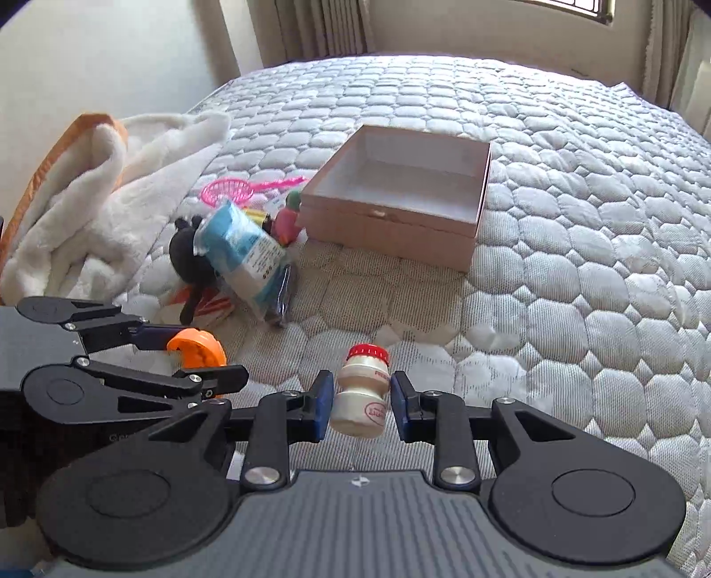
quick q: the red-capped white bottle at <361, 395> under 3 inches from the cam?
no
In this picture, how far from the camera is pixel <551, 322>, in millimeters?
approx. 301 millimeters
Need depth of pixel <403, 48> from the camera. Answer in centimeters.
approx. 151.7 centimeters
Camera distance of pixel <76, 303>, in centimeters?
approx. 15.2 centimeters
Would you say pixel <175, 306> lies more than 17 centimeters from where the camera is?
yes
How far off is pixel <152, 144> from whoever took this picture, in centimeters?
approx. 52.2 centimeters
